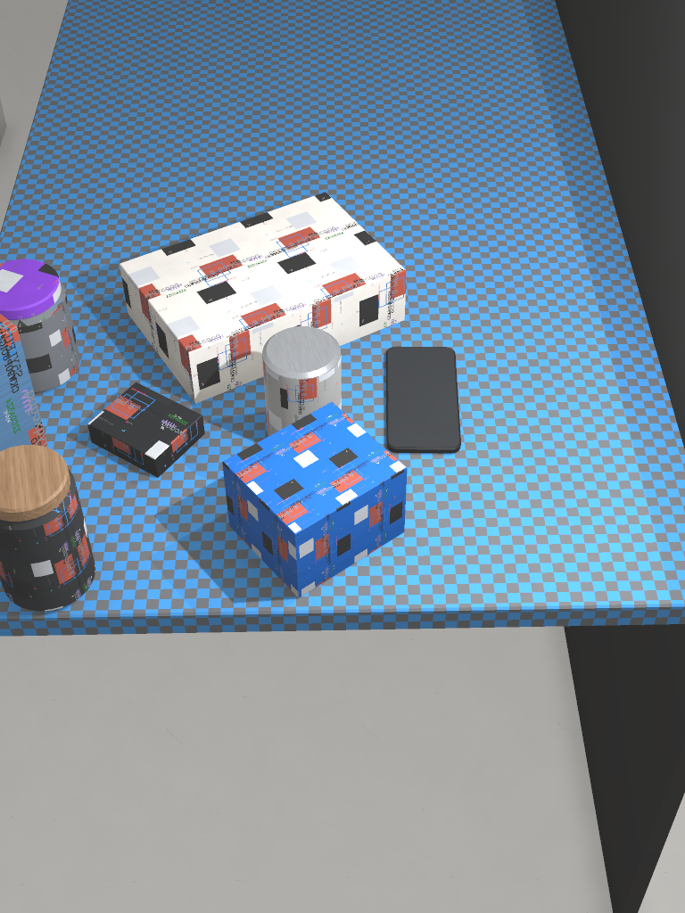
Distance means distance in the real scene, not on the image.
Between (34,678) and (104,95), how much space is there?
0.844 m

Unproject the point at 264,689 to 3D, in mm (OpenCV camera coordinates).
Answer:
(-115, 342, 1813)

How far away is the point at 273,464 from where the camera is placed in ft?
3.567

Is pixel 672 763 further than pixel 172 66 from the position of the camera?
No

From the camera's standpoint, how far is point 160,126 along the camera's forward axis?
1.636 meters

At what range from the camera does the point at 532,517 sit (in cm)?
115.9

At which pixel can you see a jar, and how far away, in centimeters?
(40, 321), 121.6 centimeters

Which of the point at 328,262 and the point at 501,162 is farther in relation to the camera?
the point at 501,162

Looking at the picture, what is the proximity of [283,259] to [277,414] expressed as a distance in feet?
0.717

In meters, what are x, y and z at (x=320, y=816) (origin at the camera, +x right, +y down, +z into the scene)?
(-0.030, 0.487, 1.674)

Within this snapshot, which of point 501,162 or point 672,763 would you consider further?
point 501,162

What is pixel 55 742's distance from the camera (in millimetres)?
1755

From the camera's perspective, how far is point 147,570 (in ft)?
3.672

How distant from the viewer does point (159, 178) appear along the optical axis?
61.07 inches

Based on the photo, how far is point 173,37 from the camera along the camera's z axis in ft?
5.915

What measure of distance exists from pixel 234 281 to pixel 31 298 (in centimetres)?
21.1

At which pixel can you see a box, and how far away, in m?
(315, 497), 1.059 m

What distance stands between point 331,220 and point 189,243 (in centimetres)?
15.9

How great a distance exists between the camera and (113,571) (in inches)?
44.02
